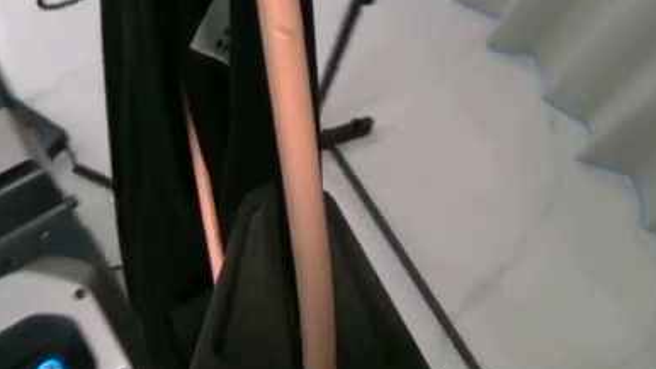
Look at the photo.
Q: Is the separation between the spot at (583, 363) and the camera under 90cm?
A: no
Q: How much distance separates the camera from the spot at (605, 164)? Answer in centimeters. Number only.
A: 154.5
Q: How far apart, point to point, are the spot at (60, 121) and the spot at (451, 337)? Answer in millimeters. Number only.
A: 970
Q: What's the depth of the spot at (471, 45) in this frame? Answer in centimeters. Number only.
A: 165.6
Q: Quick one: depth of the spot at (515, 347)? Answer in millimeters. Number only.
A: 1215
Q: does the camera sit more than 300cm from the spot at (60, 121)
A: no
